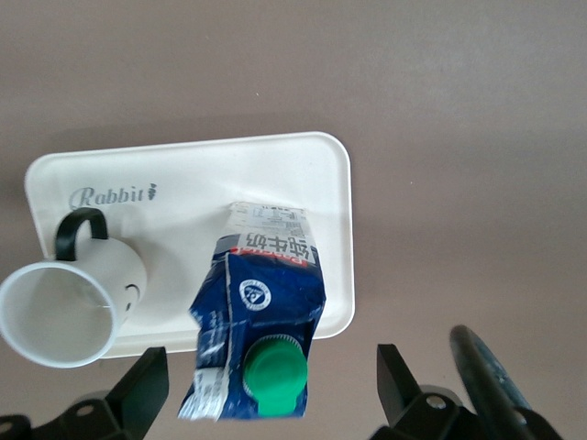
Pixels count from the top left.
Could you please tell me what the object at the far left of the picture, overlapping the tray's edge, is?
It is a white mug with a black handle.
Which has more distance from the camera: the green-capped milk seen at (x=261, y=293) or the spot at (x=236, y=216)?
spot at (x=236, y=216)
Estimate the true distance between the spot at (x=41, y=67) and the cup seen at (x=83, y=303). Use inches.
8.8
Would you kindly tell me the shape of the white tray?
Rectangular with rounded corners.
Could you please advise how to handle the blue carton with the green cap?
Grip gently and keep upright.
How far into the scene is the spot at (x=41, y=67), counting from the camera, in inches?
12.4
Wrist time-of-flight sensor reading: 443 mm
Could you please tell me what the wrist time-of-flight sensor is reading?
The wrist time-of-flight sensor is reading 443 mm.
